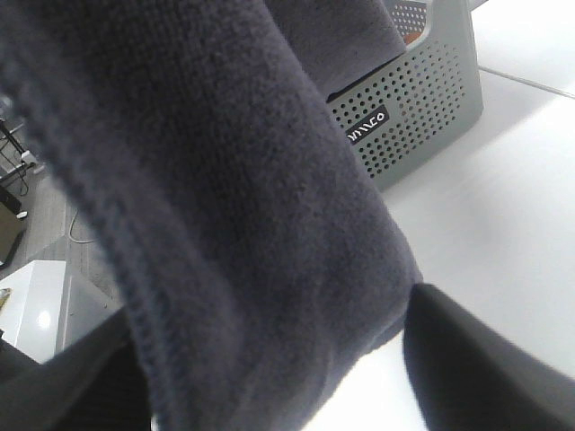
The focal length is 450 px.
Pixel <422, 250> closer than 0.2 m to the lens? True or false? false
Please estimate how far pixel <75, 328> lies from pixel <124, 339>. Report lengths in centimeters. 124.1 cm
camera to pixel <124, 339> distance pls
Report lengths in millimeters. 87 mm
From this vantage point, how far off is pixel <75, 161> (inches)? 2.7 in
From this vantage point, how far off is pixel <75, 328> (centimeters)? 117.2 cm
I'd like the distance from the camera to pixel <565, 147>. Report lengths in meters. 0.433 m
